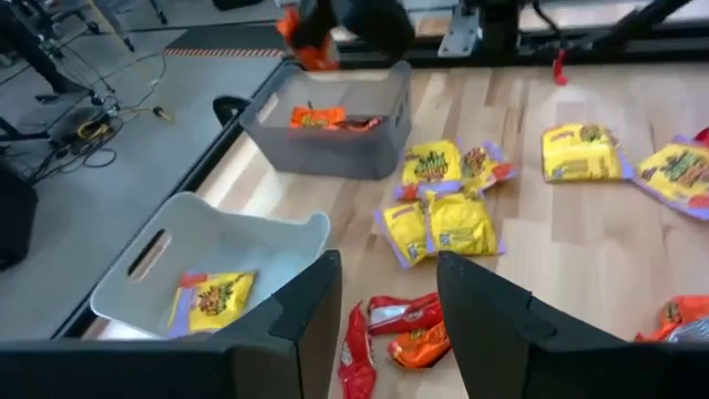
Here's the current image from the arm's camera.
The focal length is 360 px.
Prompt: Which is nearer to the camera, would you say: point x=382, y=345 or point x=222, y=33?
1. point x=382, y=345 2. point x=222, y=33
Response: 1

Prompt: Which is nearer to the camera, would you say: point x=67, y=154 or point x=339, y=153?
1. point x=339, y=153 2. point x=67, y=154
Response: 1

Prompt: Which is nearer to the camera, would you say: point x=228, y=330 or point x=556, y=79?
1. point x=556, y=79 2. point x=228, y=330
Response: 2

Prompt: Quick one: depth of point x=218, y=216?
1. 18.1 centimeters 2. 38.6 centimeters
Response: 2

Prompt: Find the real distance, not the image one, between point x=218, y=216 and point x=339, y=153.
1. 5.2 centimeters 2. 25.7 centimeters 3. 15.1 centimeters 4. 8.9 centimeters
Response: 3

